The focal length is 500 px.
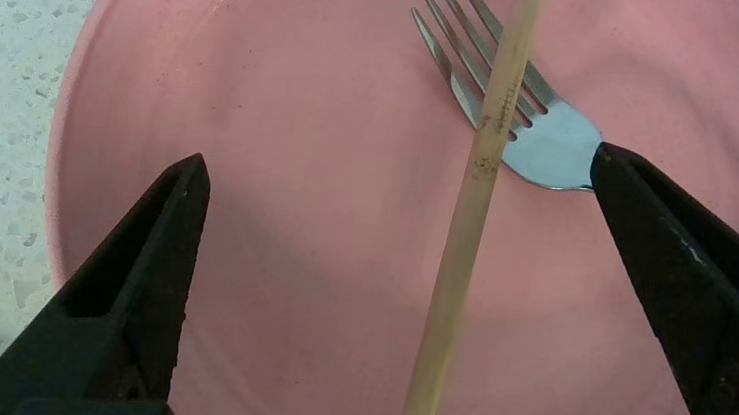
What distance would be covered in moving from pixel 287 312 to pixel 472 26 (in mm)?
96

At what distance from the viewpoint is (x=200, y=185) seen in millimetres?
114

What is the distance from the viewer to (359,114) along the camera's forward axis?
0.453 feet

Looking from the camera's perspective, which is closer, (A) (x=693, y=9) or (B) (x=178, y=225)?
(B) (x=178, y=225)

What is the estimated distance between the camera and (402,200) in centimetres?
13.8

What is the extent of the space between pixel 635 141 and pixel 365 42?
83mm

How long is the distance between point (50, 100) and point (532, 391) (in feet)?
0.51

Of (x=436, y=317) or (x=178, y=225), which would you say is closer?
(x=178, y=225)

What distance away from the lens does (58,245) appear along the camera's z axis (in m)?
0.10

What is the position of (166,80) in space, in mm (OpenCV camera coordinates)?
(-53, -33, 125)

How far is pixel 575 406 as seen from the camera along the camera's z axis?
137mm

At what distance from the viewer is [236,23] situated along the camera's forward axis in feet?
0.43

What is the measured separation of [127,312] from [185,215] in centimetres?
3.0

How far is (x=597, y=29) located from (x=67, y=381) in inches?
6.14

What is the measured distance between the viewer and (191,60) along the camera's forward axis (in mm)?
128

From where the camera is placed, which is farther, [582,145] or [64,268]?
[582,145]

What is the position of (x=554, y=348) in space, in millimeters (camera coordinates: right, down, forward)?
(51, 39, 138)

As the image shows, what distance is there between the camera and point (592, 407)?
0.14 m

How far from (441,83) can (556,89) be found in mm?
34

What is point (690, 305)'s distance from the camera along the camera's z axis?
9.0 centimetres

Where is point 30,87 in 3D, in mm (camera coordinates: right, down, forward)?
(-94, -33, 131)
